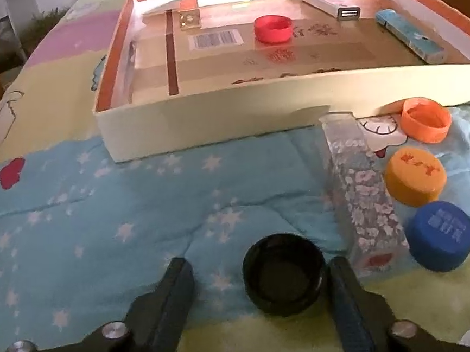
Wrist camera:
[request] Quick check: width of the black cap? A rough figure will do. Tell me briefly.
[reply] About 3 cm, judging by the image.
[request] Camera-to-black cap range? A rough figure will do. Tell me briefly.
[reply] Looks like 12 cm.
